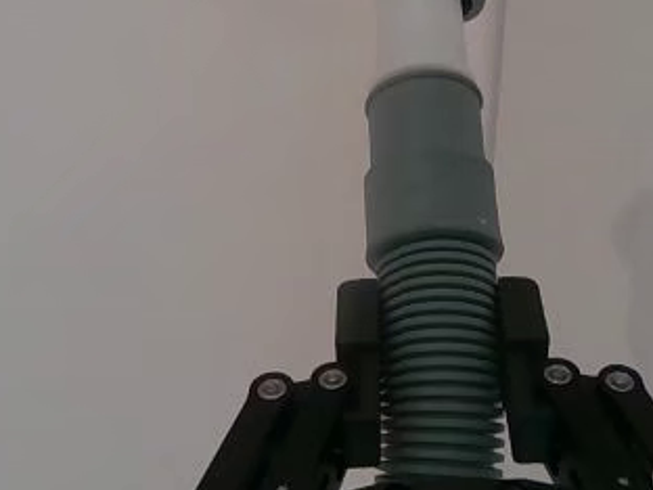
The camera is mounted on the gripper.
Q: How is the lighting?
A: The lighting is dim and soft, leaving the black parts quite dark.
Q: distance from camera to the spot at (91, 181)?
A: 13.8 in.
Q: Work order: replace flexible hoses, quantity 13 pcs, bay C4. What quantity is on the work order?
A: 13 pcs
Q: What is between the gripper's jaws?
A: The ribbed part of a grey-green hose is between the two black jaws.
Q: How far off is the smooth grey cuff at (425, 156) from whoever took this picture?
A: 6.4 in.
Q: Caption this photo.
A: A black gripper holds a ribbed grey-green hose against a plain pale background.
